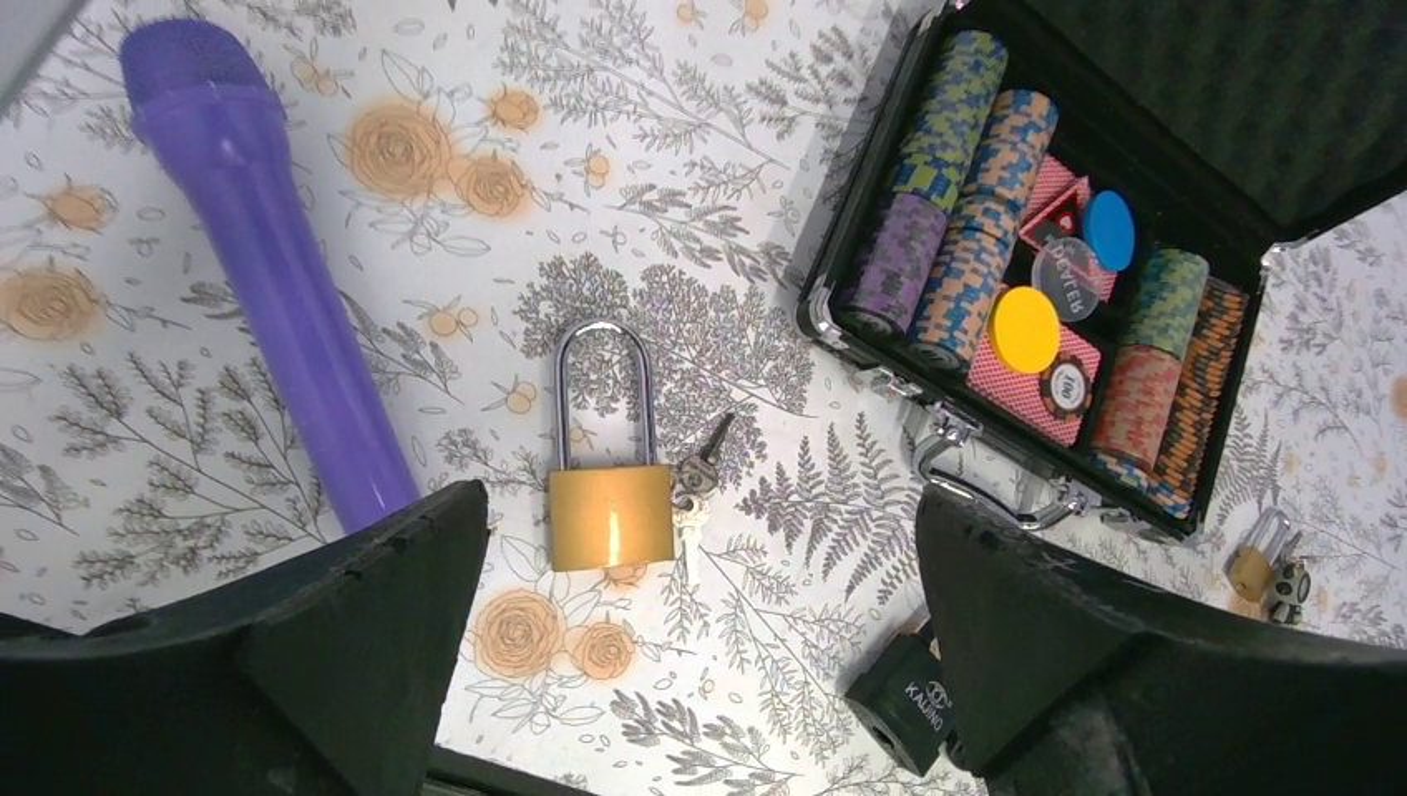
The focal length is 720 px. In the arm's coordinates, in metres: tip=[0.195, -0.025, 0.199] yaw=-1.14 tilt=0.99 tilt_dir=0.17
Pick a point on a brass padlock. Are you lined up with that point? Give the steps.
Brass padlock: at (608, 501)
Spot straight below the gripper: (551, 473)
Error right in the image ≈ 0.024 m
Error up in the image ≈ -0.012 m
Image right, in the arm's axes = (cos(yaw), sin(yaw)) = (cos(-1.14), sin(-1.14)) = (0.418, -0.909)
Image up, in the arm's axes = (-sin(yaw), cos(yaw)) = (0.909, 0.418)
Move = error right × image right + error up × image up = 0.024 × (0.418, -0.909) + (-0.012) × (0.909, 0.418) = (-0.001, -0.027) m
Target = tip + move = (0.195, -0.025) + (-0.001, -0.027) = (0.194, -0.052) m
Length of the move = √((-0.001)² + (-0.027)²) = 0.027 m
Lined up (within 0.02 m)? 0.027 ≥ 0.02, so no
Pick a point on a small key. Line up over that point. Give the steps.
Small key: at (696, 471)
Spot straight below the gripper: (551, 473)
Error right in the image ≈ 0.072 m
Error up in the image ≈ 0.000 m
Image right, in the arm's axes = (cos(yaw), sin(yaw)) = (cos(-1.14), sin(-1.14)) = (0.418, -0.909)
Image up, in the arm's axes = (-sin(yaw), cos(yaw)) = (0.909, 0.418)
Move = error right × image right + error up × image up = 0.072 × (0.418, -0.909) + 0.000 × (0.909, 0.418) = (0.030, -0.065) m
Target = tip + move = (0.195, -0.025) + (0.030, -0.065) = (0.225, -0.090) m
Length of the move = √(0.030² + (-0.065)²) = 0.072 m
Lined up already (within 0.02 m)? 0.072 ≥ 0.02, so no
